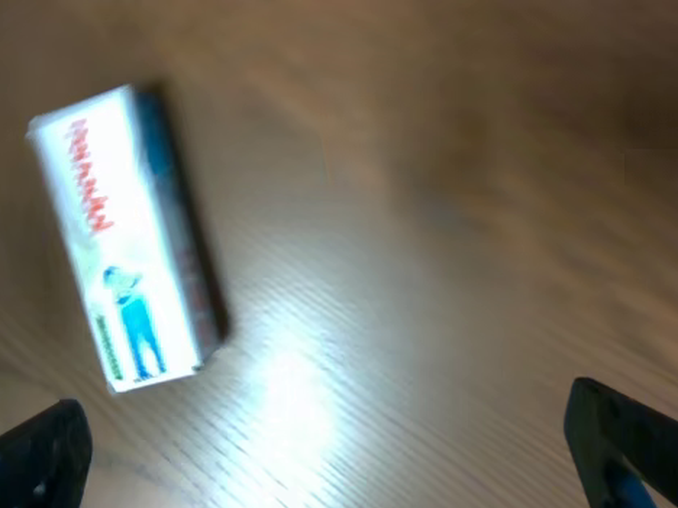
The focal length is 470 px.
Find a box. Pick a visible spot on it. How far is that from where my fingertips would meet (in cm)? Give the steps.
Where the fingertips would meet: at (314, 431), depth ≈ 9.5 cm
Box: at (99, 142), depth ≈ 19.2 cm
Forward = object depth - fingertip depth = 19.2 - 9.5 = 9.7 cm
Right of the fingertips ≈ -8.9 cm
Down from the fingertips ≈ -8.3 cm
Total distance = sqrt(forward^2 + right^2 + down^2) = sqrt(9.7^2 + (-8.9)^2 + (-8.3)^2) = 15.6 cm
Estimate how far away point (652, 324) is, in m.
0.17
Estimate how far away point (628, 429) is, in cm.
7.6
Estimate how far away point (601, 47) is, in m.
0.17
